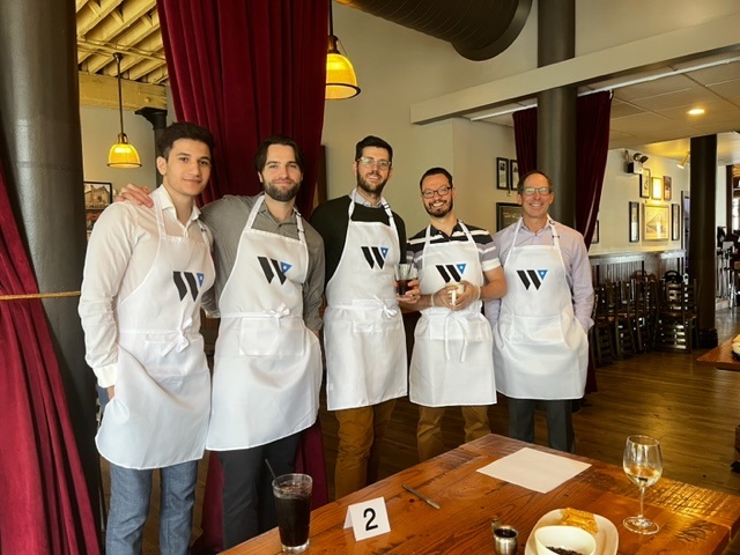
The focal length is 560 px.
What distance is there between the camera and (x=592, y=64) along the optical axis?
14.4 feet

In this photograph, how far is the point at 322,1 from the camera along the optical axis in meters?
2.69

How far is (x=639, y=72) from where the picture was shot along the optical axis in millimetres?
4281

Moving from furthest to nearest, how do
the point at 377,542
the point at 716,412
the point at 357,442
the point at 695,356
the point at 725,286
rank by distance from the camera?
the point at 725,286 > the point at 695,356 > the point at 716,412 > the point at 357,442 > the point at 377,542

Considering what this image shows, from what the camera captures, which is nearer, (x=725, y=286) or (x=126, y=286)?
(x=126, y=286)

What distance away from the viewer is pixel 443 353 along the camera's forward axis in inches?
113

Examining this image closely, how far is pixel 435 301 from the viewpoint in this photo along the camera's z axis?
282 centimetres

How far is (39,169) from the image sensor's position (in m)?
1.98

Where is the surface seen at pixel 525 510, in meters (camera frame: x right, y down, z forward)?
(0.39, 0.59, 1.40)

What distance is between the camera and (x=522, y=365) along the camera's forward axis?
3.02 metres

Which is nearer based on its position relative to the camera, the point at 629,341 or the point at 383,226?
the point at 383,226

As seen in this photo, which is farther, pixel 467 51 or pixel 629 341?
pixel 629 341

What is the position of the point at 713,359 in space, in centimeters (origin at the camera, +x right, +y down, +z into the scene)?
(199, 47, 322)

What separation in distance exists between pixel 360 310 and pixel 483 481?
1115mm

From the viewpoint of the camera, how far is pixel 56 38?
2.00 m

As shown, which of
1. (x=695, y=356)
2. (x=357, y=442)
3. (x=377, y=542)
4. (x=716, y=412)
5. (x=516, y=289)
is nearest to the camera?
(x=377, y=542)

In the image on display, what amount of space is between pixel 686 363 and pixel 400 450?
4490 millimetres

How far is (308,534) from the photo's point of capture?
49.9 inches

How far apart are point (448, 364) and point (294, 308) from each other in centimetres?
103

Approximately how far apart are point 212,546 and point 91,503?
2.03ft

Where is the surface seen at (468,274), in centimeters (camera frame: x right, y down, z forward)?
(52, -2, 289)

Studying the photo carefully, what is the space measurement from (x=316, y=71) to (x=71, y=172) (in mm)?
1221

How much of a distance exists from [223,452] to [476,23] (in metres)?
3.95
